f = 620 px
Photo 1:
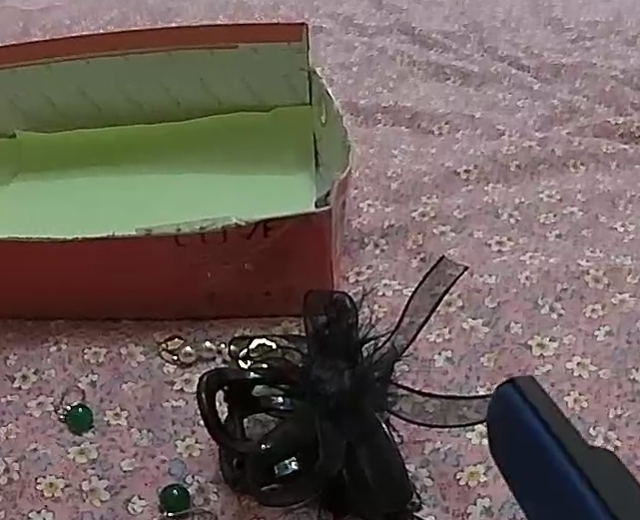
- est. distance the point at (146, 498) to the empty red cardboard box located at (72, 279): 10.4 centimetres
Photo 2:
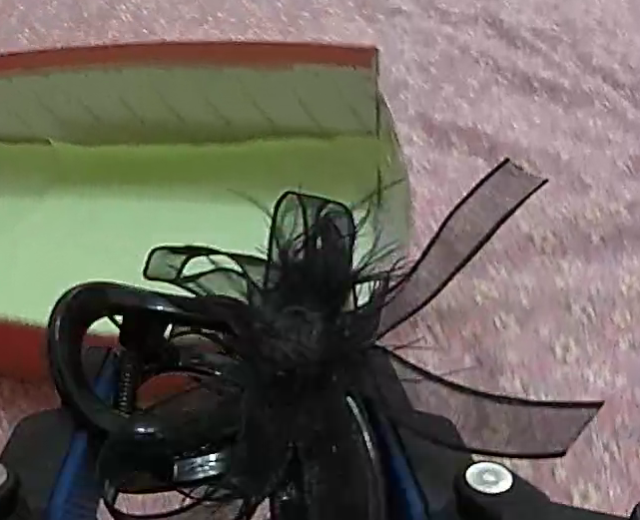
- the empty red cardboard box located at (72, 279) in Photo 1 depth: 24.3 centimetres
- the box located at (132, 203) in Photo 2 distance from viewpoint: 33.5 centimetres
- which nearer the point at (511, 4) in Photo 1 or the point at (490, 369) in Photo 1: the point at (490, 369) in Photo 1
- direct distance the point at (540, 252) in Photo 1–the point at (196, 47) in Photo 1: 22.5 centimetres
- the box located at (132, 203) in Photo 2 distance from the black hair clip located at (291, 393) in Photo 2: 26.8 centimetres
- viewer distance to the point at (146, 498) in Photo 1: 18.2 centimetres
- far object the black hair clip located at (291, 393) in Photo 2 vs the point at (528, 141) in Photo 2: the point at (528, 141) in Photo 2
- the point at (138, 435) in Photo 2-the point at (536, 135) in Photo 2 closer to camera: the point at (138, 435) in Photo 2
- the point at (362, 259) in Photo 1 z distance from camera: 29.0 centimetres
